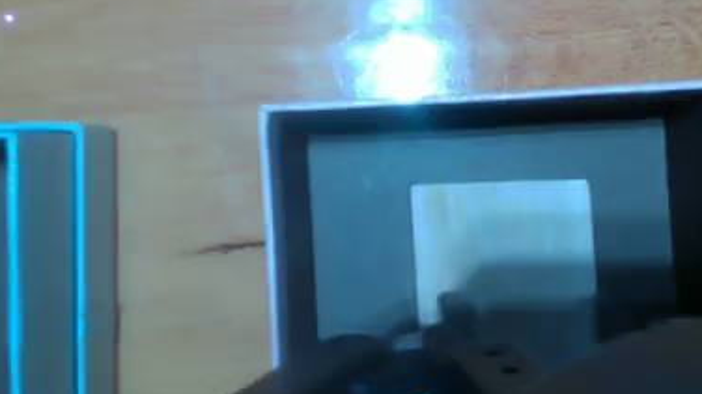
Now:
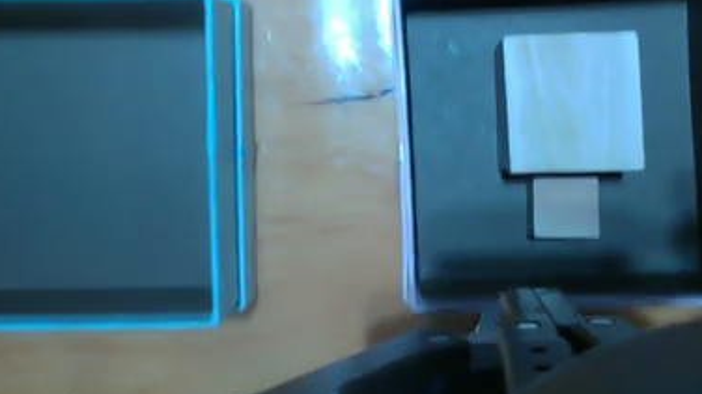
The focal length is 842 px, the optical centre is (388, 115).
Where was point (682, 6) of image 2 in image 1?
[658, 128]
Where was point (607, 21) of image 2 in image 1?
[568, 138]
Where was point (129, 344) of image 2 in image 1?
out of view
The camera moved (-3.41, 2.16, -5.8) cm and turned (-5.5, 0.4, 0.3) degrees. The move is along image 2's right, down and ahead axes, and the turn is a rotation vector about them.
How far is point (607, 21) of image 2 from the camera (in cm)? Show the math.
In image 1: (568, 138)
Lens distortion: small
Without the rotation = (568, 138) rotated by (5.5, -0.4, -0.3) degrees = (562, 56)
Parallax in x = 562 − 607 = -45 px
Pixels from centre = 562 − 388 = 174 px
Depth = (focal length × move right − pixels from centre × move ahead) / parallax = (842 × (-3.41) − 174 × (-5.8)) / (-45) = (-2871.22 − (-1009.2)) / (-45) = -1862.02 / (-45) = 41.4 cm
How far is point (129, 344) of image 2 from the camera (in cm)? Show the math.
In image 1: out of view, so can't triangulate
Estimated depth ≈ 43.8 cm
